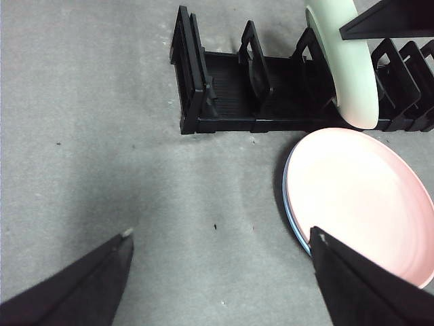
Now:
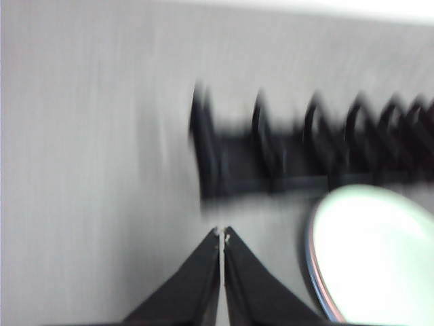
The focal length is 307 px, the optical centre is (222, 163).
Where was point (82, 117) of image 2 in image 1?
[52, 32]
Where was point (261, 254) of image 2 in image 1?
[239, 189]
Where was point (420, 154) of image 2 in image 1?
[407, 102]
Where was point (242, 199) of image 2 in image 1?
[224, 134]
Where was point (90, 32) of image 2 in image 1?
out of view
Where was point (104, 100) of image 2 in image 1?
[78, 14]
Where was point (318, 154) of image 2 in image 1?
[306, 95]
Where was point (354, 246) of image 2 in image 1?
[330, 188]
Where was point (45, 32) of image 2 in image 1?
out of view
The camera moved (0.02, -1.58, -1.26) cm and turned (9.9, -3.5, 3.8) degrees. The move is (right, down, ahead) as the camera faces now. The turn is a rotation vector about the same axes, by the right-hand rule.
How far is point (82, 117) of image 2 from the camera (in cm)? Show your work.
In image 1: (52, 32)
Lens distortion: small
With the camera's turn undone = (52, 32) rotated by (-9.9, 3.5, -3.8) degrees = (78, 104)
Disparity in y = 104 - 117 = -13 px
Pixels from centre = 104 - 163 = -59 px
Depth = (focal length · move down - pixels from centre · move ahead) / disparity = (307 · (-1.58) - (-59) · (-1.26)) / (-13) = (-485.06 - 74.34) / (-13) = -559.4 / (-13) = 43.0 cm
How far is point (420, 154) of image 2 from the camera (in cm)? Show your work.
In image 1: (407, 102)
Lens distortion: small
With the camera's turn undone = (407, 102) rotated by (-9.9, 3.5, -3.8) degrees = (426, 142)
Disparity in y = 142 - 154 = -12 px
Pixels from centre = 142 - 163 = -21 px
Depth = (focal length · move down - pixels from centre · move ahead) / disparity = (307 · (-1.58) - (-21) · (-1.26)) / (-12) = (-485.06 - 26.46) / (-12) = -511.52 / (-12) = 42.6 cm
